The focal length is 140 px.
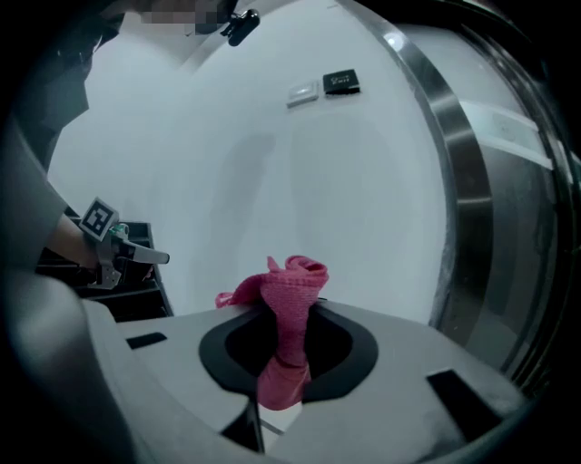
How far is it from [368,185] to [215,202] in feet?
1.471

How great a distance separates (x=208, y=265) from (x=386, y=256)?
0.520m

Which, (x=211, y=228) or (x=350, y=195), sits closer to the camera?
(x=350, y=195)

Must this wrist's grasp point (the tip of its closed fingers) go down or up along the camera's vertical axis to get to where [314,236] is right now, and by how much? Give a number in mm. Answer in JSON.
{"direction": "up", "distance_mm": 38}

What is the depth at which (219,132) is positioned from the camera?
0.465m

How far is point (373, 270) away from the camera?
20.2cm

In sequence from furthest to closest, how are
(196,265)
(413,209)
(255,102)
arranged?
(196,265) > (255,102) > (413,209)

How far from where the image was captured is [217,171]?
0.438 meters

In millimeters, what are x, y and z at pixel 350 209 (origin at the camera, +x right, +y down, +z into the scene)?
(103, -33, 227)

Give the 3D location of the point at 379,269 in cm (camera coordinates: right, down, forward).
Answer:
(14.3, 6.8, 19.8)

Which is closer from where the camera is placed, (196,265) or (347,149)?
(347,149)

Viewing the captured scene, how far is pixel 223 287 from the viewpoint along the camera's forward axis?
38.8 cm

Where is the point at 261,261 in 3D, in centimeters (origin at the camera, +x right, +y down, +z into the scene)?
(-7.2, 7.9, 31.7)

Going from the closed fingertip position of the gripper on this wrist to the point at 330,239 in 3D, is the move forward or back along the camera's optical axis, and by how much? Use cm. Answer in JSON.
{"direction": "forward", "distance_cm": 13.5}

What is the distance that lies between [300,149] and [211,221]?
370mm

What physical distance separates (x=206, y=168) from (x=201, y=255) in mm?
352

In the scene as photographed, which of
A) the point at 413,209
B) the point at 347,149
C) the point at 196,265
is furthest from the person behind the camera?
the point at 196,265

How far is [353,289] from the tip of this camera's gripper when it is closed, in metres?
0.166

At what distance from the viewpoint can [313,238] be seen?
0.258m

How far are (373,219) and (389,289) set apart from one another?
0.120 meters

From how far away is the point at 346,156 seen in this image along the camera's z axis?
23.2 cm

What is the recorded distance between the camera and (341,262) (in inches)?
9.02

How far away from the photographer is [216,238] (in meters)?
0.416

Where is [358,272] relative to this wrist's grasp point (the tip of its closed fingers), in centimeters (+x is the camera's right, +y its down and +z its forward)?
(12.0, 2.2, 10.8)

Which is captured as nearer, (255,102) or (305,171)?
(305,171)

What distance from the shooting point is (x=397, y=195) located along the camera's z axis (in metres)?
0.189

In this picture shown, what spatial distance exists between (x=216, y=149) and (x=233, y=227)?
1.133 ft
